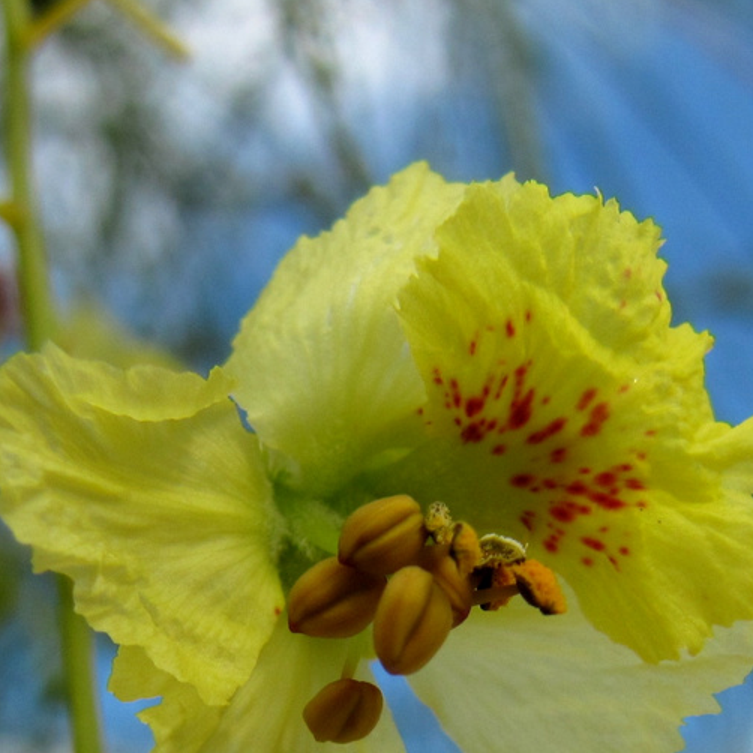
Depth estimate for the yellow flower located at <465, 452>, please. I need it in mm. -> about 71 mm
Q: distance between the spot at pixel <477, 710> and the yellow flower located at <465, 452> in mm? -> about 8 mm
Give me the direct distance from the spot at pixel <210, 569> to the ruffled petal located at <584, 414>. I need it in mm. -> about 13 mm
